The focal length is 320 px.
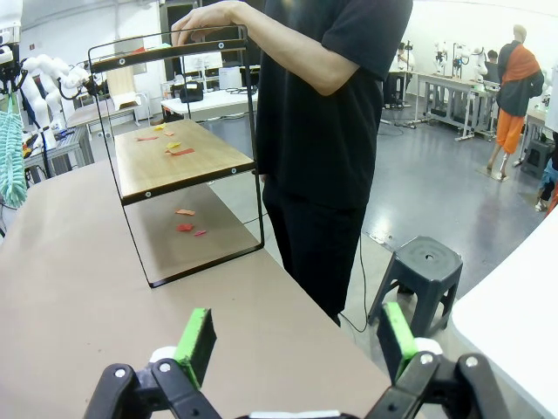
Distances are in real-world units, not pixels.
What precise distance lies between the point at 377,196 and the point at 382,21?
212.1cm

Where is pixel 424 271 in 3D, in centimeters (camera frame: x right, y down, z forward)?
(53.8, 19.6, 107.2)

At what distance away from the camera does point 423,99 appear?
4.804 metres

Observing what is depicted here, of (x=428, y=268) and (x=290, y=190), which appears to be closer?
(x=290, y=190)

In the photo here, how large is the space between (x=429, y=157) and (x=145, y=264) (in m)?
3.269

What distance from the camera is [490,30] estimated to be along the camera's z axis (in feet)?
12.075

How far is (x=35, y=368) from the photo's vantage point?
12.40 inches

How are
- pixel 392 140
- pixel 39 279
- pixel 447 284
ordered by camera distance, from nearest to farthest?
pixel 39 279
pixel 447 284
pixel 392 140

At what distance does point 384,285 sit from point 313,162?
31.99 inches

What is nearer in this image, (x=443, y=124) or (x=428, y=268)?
(x=428, y=268)

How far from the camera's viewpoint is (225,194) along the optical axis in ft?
8.924

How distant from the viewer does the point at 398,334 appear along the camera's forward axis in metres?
0.108

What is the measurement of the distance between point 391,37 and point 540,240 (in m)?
0.513

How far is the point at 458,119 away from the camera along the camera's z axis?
13.192 feet

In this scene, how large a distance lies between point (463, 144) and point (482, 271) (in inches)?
99.90

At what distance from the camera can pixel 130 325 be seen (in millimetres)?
403

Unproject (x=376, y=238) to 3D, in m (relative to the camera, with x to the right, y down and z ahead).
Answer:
(0.611, 0.124, 1.920)

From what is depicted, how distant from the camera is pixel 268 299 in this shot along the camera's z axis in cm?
44.5

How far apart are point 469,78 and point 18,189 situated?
16.969ft

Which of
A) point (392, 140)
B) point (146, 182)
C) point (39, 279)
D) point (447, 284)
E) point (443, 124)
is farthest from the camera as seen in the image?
point (443, 124)

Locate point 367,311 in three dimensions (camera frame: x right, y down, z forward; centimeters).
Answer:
(40.3, 42.2, 136.1)

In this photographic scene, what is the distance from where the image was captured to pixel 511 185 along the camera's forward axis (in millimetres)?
2495

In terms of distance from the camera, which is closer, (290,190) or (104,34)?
(290,190)
